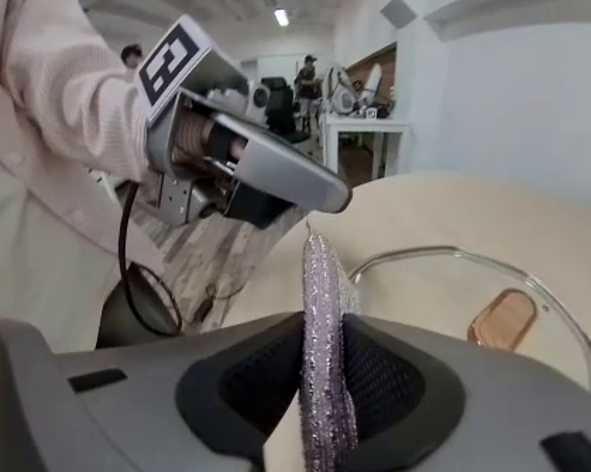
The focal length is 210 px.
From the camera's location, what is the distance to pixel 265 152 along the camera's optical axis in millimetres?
128

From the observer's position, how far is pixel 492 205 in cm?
33.5

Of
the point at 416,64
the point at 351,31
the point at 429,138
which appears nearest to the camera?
the point at 416,64

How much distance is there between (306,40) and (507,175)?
533.0 cm

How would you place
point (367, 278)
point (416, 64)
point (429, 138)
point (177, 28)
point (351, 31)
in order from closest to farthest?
1. point (177, 28)
2. point (367, 278)
3. point (416, 64)
4. point (429, 138)
5. point (351, 31)

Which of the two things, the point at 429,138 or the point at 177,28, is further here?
the point at 429,138

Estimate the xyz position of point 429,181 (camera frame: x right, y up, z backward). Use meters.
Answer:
(0.329, 0.130, -0.444)

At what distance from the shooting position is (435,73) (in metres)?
0.954

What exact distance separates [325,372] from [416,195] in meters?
0.416

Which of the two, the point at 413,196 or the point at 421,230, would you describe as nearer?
the point at 421,230

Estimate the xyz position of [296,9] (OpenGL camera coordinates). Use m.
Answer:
(-0.176, 4.784, -3.024)

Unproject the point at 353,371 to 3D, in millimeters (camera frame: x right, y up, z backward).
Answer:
(25, -66, -93)

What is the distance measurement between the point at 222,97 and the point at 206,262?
137.5cm

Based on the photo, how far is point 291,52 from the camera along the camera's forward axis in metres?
3.920

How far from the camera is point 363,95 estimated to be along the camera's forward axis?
1.248 m

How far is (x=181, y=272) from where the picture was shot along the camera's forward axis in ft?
4.342

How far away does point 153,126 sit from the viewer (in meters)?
0.134

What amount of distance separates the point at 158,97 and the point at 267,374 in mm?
180

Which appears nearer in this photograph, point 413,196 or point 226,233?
point 413,196

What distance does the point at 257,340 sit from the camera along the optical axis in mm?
81

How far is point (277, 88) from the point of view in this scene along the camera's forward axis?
2.362 meters

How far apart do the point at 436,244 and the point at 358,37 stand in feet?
11.631

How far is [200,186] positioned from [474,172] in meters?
1.293
